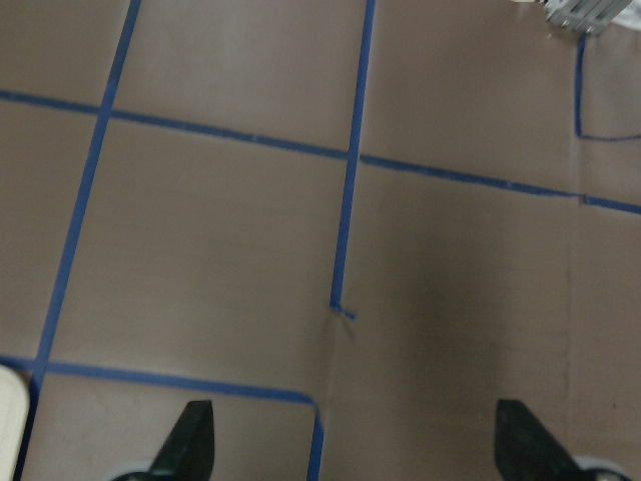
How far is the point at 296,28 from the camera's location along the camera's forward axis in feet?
1.597

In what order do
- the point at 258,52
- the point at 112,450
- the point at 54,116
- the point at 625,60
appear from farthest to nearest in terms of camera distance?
the point at 625,60, the point at 258,52, the point at 54,116, the point at 112,450

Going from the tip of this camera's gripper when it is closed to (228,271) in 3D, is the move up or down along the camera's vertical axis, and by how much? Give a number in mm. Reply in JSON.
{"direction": "up", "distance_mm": 31}

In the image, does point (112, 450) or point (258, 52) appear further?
point (258, 52)

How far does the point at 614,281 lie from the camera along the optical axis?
479 millimetres

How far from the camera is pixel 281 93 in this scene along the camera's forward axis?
1.536 ft

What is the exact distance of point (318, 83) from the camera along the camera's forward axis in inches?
18.76

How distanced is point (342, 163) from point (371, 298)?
0.135 meters

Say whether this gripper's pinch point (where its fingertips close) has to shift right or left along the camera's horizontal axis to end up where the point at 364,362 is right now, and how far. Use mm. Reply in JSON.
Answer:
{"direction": "right", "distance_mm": 25}

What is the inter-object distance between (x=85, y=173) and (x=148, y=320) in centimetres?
14.7

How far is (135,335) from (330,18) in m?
0.373

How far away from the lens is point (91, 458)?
379mm

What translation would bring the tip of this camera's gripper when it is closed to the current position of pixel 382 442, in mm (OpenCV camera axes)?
(40, 121, 254)

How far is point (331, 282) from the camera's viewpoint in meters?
0.435

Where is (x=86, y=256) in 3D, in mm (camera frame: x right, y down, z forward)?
(-208, 12, 410)

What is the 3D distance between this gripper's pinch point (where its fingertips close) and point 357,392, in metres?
0.271

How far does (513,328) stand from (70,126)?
462 millimetres

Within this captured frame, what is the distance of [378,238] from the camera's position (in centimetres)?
45.1

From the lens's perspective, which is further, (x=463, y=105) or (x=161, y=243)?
(x=463, y=105)

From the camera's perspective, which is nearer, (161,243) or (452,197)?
(161,243)

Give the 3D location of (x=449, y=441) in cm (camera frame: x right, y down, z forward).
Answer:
(11.5, 18.1, 42.2)

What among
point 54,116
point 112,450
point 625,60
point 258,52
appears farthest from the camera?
point 625,60

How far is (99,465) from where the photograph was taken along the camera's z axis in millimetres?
379

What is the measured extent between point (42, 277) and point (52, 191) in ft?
0.252

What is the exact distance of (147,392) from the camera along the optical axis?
0.395 metres

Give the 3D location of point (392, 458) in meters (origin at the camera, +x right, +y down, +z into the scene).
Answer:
(0.061, 0.192, 0.412)

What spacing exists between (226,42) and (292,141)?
0.408 feet
